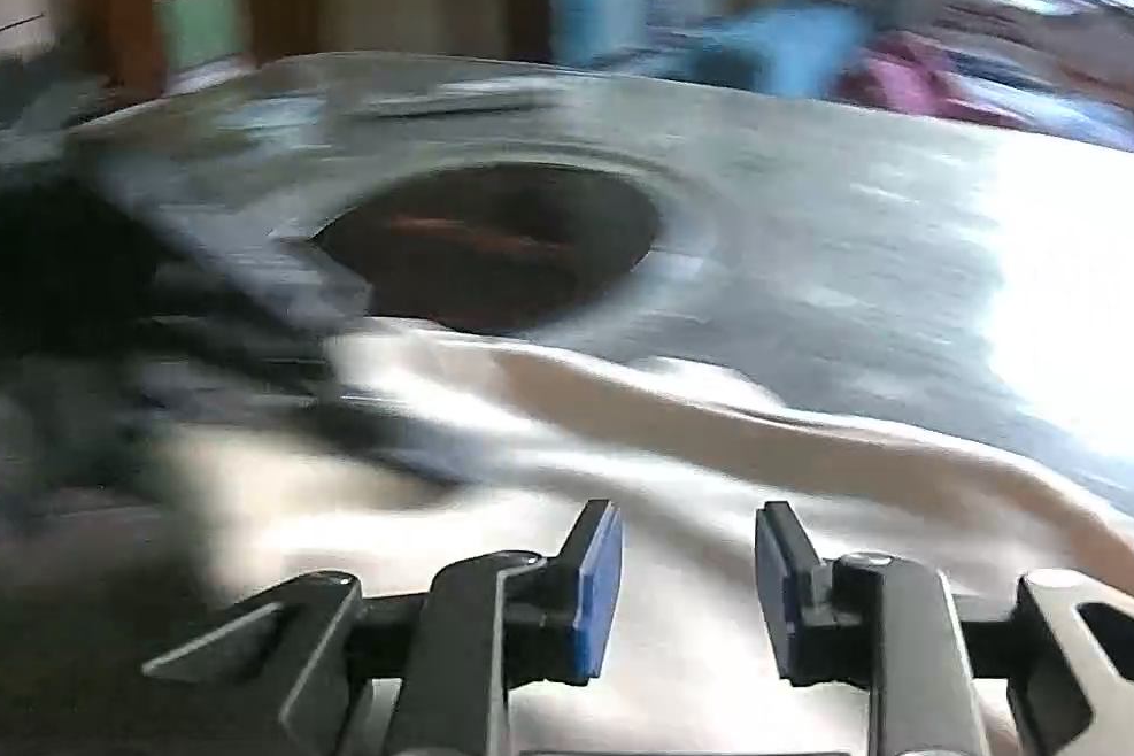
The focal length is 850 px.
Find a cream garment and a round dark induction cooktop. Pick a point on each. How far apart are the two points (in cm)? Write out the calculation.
Cream garment: pixel (687, 444), depth ≈ 26.9 cm
Round dark induction cooktop: pixel (502, 247), depth ≈ 45.1 cm
Gap across the image ≈ 12.7 cm
Depth gap = 45.1 − 26.9 = 18.2 cm
Total distance = √(gap across the image² + depth gap²) = √(12.7² + 18.2²) = 22.2 cm
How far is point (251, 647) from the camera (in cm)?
7.4
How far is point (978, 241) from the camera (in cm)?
44.8
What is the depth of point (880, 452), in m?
0.25
